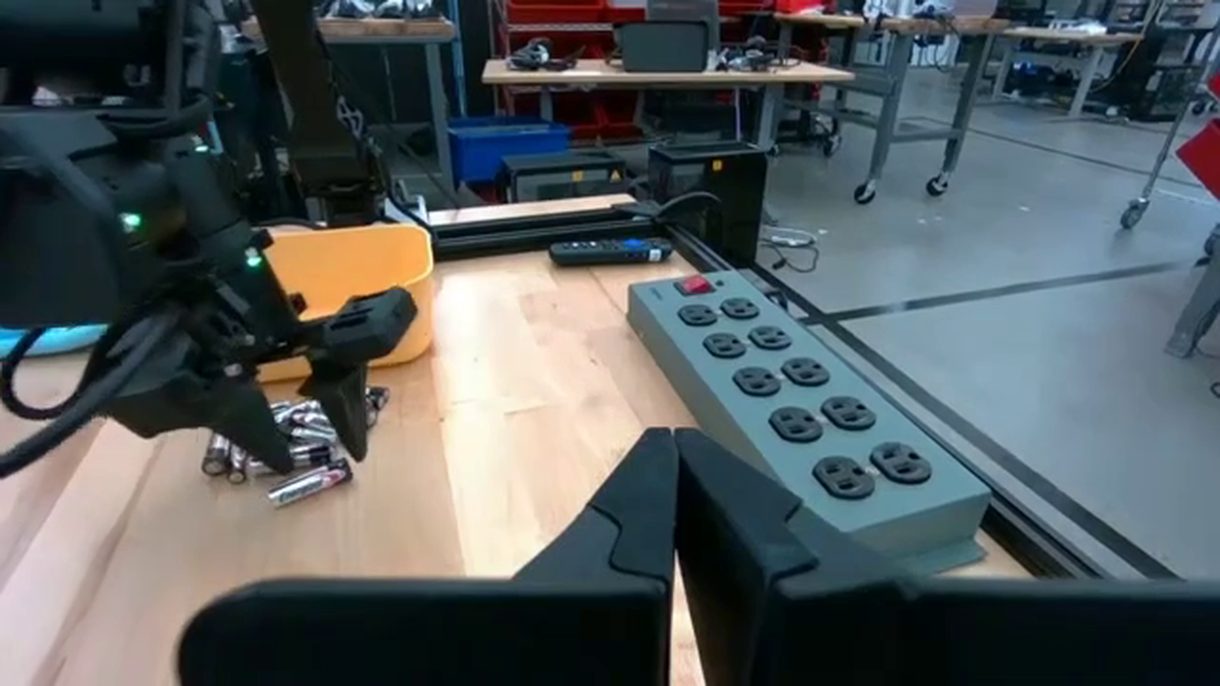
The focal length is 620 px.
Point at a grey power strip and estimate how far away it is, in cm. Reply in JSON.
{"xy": [776, 397], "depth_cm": 41.2}
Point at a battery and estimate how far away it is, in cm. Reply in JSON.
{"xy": [332, 475], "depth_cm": 39.6}
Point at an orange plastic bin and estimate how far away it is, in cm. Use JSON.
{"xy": [340, 263], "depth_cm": 58.0}
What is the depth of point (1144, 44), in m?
4.650
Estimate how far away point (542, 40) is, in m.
2.948
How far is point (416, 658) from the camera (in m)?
0.036
